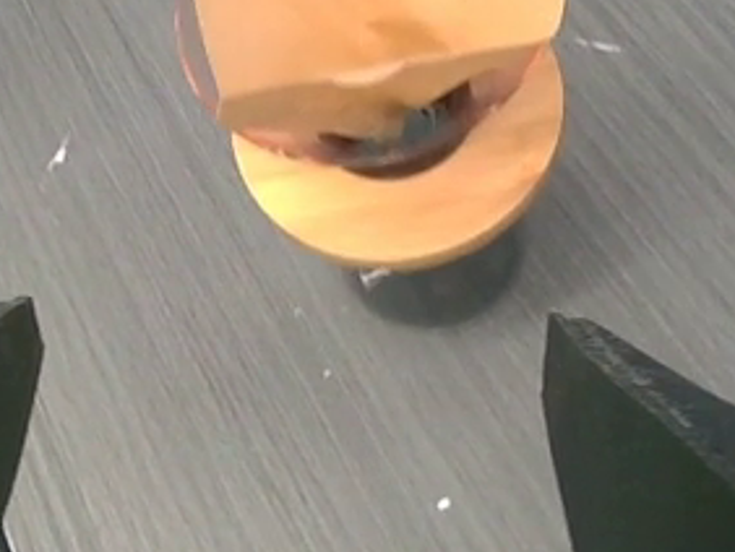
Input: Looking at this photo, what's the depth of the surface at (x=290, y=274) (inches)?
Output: 19.8 inches
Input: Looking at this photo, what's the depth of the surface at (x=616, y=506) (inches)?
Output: 4.6 inches
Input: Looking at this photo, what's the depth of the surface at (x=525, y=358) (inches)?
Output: 18.5 inches
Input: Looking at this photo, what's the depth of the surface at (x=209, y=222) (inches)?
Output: 20.5 inches
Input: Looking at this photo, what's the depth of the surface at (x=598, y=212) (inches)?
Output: 19.2 inches
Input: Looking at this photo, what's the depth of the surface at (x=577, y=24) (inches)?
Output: 20.6 inches
